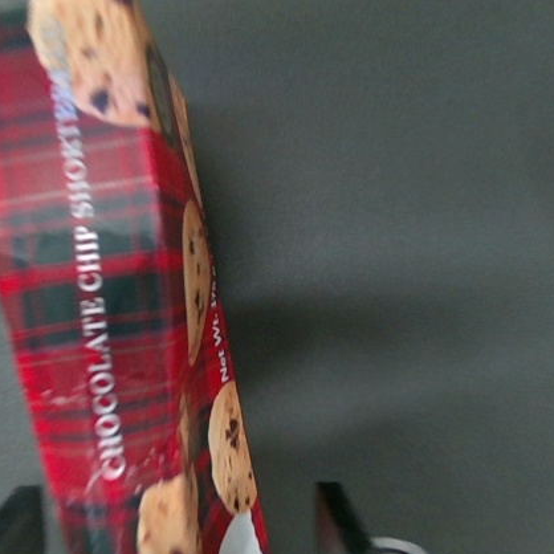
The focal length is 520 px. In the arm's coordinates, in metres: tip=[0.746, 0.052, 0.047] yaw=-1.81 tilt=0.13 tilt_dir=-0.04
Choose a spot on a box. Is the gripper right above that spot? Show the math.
Box: pixel (125, 332)
Where the gripper would land: (174, 489)
Offset right in the image ~ -0.003 m
Offset up in the image ~ 0.053 m
Image right, in the arm's axes = (cos(yaw), sin(yaw)) = (cos(-1.81), sin(-1.81)) = (-0.237, -0.972)
Image up, in the arm's axes = (-sin(yaw), cos(yaw)) = (0.972, -0.237)
Move = offset right * image right + offset up * image up = -0.003 * (-0.237, -0.972) + 0.053 * (0.972, -0.237) = (0.052, -0.010) m
Goal = tip + move = (0.746, 0.052) + (0.052, -0.010) = (0.798, 0.042) m
Distance to move = sqrt(0.052**2 + (-0.010)**2) = 0.053 m
Lined up (within 0.02 m)? 0.053 >= 0.02, so no
